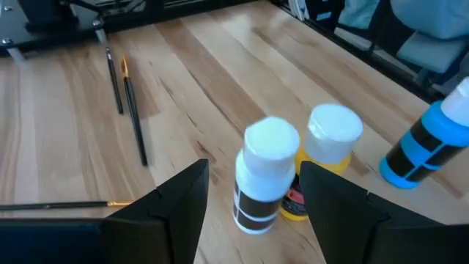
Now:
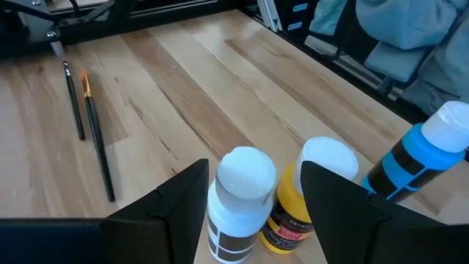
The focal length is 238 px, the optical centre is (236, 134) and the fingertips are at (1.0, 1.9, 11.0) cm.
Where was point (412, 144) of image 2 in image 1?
[431, 120]
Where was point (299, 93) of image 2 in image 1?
[322, 78]
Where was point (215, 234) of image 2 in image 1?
[237, 195]
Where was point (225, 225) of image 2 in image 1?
[249, 187]
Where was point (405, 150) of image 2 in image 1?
[423, 127]
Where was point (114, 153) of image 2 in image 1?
[148, 126]
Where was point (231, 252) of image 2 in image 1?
[253, 219]
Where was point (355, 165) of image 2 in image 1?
[357, 130]
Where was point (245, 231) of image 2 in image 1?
[268, 195]
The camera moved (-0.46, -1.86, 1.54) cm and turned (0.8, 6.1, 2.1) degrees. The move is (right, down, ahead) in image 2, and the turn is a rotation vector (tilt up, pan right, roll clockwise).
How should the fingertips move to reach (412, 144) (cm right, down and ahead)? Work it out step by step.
Same point in image 1: (431, 120)
Lens distortion: small
Without the rotation = (431, 120) rotated by (-0.8, -6.1, -2.1) degrees = (391, 118)
Shift in y = 118 - 144 = -26 px
Pixels from centre = 118 - 134 = -16 px
Depth = (focal length * move down - pixels from centre * move ahead) / shift = (238 * (-1.86) - (-16) * 1.54) / (-26) = (-442.68 - (-24.64)) / (-26) = -418.04 / (-26) = 16.1 cm
Right of the camera ~ 12.1 cm
Down from the camera ~ 0.7 cm
From the fingertips = (right, down, depth) - fingertips = (12.1, 0.7, 16.1) - (1.0, 1.9, 11.0) = (11.1, -1.2, 5.1) cm
Would the fingertips close on that exact spot? no
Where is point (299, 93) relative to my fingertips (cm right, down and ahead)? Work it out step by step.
Same point in image 1: (322, 78)
Lens distortion: small
Without the rotation = (322, 78) rotated by (-0.8, -6.1, -2.1) degrees = (292, 81)
Shift in y = 81 - 93 = -12 px
Pixels from centre = 81 - 134 = -53 px
Depth = (focal length * move down - pixels from centre * move ahead) / shift = (238 * (-1.86) - (-53) * 1.54) / (-12) = (-442.68 - (-81.62)) / (-12) = -361.06 / (-12) = 30.1 cm
Right of the camera = (x - centre x) * depth / focal length = (299 - 236) * 30.1 / 238 = 8.0 cm
Down from the camera = (y - centre y) * depth / focal length = (93 - 134) * 30.1 / 238 = -5.2 cm
From the fingertips = (right, down, depth) - fingertips = (8.0, -5.2, 30.1) - (1.0, 1.9, 11.0) = (7.0, -7.1, 19.1) cm
Would the fingertips close on that exact spot? no
